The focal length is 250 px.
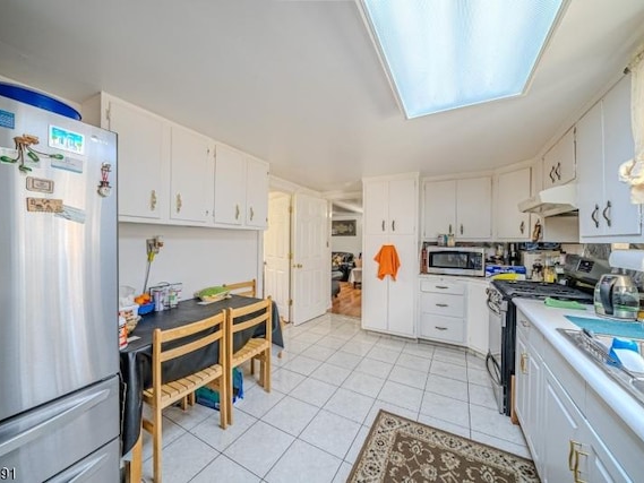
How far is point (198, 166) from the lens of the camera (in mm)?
2160

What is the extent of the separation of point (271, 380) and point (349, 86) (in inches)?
95.3

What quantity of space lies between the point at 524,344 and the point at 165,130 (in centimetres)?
295

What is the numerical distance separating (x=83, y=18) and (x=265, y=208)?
6.49 feet

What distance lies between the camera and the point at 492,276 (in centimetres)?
298

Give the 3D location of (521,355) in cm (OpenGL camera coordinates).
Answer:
(135, -78, -174)

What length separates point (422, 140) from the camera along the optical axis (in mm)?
2260

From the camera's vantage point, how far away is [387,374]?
2.55 metres

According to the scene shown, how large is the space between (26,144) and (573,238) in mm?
3598

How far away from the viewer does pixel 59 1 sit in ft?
3.15

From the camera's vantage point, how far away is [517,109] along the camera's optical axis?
1708 mm

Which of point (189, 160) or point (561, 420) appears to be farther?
point (189, 160)

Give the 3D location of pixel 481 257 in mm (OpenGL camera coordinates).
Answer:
(1935, -190, -3106)

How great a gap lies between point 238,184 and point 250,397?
1.96 metres

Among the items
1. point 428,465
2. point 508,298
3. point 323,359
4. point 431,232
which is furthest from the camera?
point 431,232

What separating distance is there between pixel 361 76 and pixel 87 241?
1.51 m

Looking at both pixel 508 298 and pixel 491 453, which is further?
pixel 508 298

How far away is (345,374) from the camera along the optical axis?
8.28 feet

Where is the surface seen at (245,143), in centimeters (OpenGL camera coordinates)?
(-73, 92, -235)

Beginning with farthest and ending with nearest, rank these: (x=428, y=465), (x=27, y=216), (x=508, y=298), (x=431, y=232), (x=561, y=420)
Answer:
(x=431, y=232)
(x=508, y=298)
(x=428, y=465)
(x=561, y=420)
(x=27, y=216)

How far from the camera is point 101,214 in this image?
1055mm

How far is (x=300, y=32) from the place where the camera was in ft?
3.59
